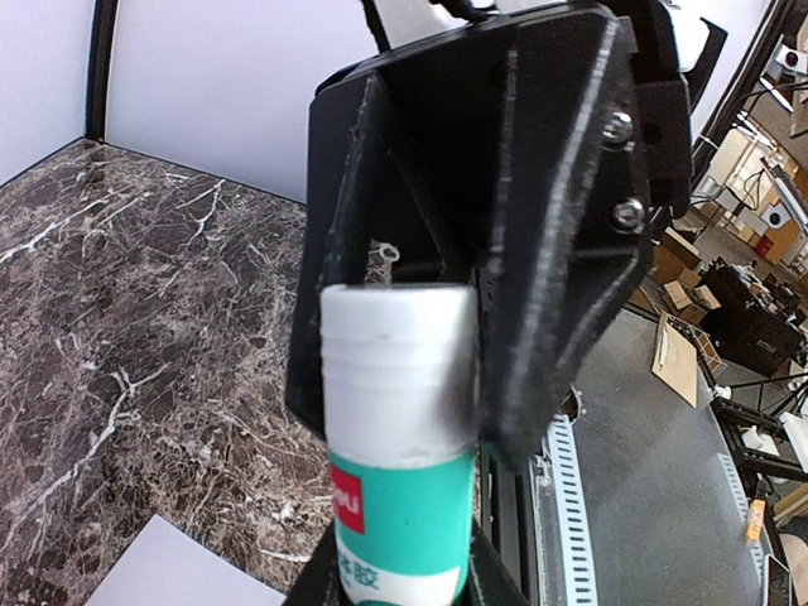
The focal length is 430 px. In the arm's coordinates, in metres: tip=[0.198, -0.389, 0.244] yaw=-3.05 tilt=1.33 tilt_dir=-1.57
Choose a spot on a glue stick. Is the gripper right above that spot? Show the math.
Glue stick: at (397, 344)
Spot straight below the gripper: (403, 534)
Offset right in the image ≈ -0.022 m
Offset up in the image ≈ 0.002 m
Image right, in the arm's axes = (cos(yaw), sin(yaw)) = (cos(-3.05), sin(-3.05)) = (-0.996, -0.091)
Image up, in the arm's axes = (-sin(yaw), cos(yaw)) = (0.091, -0.996)
Move = offset right × image right + offset up × image up = -0.022 × (-0.996, -0.091) + 0.002 × (0.091, -0.996) = (0.022, 0.000) m
Goal = tip + move = (0.198, -0.389) + (0.022, 0.000) = (0.220, -0.389) m
Length of the move = √(0.022² + 0.000²) = 0.022 m
Lined up (within 0.02 m)? 0.022 ≥ 0.02, so no
